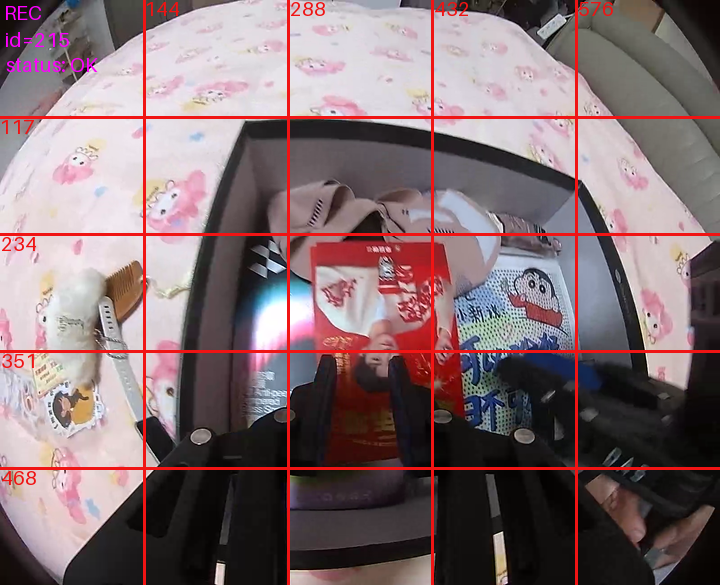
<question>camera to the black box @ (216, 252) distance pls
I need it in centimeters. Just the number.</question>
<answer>12.8</answer>
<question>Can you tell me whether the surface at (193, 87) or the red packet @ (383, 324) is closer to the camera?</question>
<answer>red packet @ (383, 324)</answer>
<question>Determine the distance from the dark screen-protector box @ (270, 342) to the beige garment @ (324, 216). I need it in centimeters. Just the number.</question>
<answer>9.4</answer>
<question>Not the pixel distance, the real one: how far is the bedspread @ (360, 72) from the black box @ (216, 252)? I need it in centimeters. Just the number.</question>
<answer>39.5</answer>
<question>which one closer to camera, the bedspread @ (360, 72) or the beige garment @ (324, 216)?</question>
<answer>beige garment</answer>
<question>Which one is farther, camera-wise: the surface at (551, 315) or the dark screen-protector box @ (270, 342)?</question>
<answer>surface at (551, 315)</answer>
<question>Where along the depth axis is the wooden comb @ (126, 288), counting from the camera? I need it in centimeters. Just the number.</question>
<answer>18.3</answer>
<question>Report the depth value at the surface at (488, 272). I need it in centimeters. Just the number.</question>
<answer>19.8</answer>
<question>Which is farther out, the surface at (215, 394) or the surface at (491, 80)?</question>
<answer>surface at (491, 80)</answer>
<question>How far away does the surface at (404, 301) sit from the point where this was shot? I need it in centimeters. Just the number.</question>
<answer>16.7</answer>
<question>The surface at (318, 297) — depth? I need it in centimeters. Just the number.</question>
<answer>16.3</answer>
